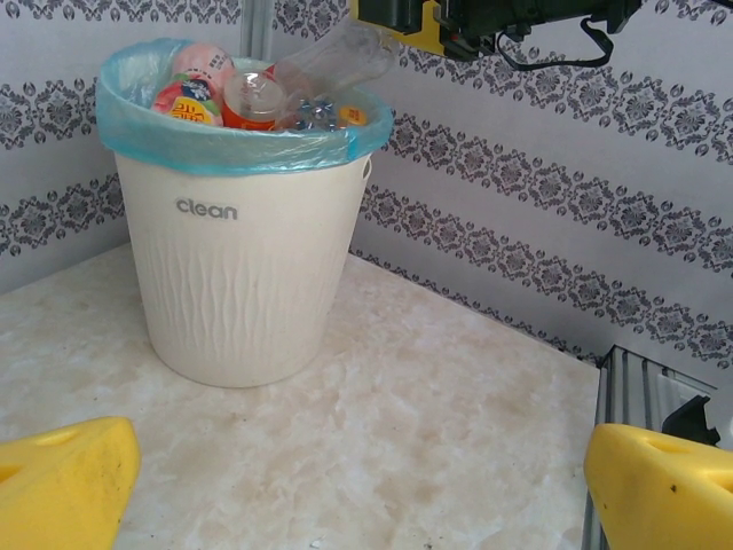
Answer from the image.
<question>Camera distance of the bin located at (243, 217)? In inches, please.</question>
<answer>The camera is 14.8 in from the bin.</answer>
<question>Is the arm lined up on the bin, give or take 2 in?</question>
<answer>No.</answer>
